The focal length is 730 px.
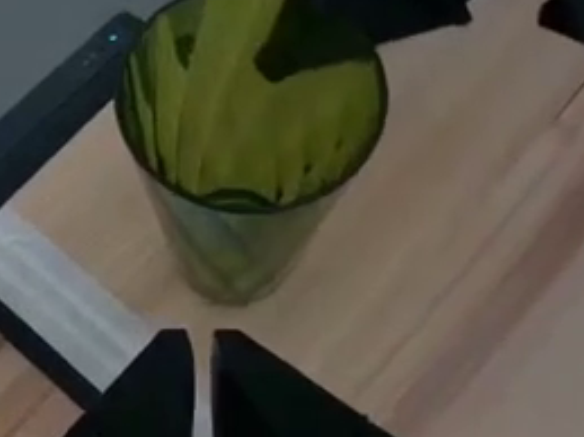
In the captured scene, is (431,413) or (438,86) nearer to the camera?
(431,413)

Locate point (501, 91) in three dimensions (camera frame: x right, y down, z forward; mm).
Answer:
(160, -100, 623)

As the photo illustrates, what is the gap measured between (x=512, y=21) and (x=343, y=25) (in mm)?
402

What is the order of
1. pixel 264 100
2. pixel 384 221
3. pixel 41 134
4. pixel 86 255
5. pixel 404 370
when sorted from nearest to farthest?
pixel 264 100
pixel 86 255
pixel 404 370
pixel 384 221
pixel 41 134

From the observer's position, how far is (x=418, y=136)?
60.0cm

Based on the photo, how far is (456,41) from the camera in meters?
0.638

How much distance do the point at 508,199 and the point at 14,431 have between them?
1.305 feet

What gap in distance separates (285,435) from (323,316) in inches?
18.28

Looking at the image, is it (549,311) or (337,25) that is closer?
(337,25)

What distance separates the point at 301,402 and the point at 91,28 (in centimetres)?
150.1

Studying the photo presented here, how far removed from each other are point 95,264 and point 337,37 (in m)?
0.173

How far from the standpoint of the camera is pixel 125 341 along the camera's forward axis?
362 mm

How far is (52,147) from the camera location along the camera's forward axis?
88.2cm

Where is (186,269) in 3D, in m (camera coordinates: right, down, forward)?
(-0.052, 0.025, 0.354)

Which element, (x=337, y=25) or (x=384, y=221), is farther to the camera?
(x=384, y=221)

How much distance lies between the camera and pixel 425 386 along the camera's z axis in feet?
1.714

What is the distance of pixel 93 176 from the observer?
0.394 m

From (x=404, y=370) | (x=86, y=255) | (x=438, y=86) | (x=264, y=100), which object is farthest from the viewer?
(x=438, y=86)

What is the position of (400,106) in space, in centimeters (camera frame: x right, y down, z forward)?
(8.1, -8.8, 60.9)

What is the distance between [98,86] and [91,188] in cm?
57.1

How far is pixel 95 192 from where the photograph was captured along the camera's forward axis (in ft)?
1.281

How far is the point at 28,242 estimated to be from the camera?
1.232 ft

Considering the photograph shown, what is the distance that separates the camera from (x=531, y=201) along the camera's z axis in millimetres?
587
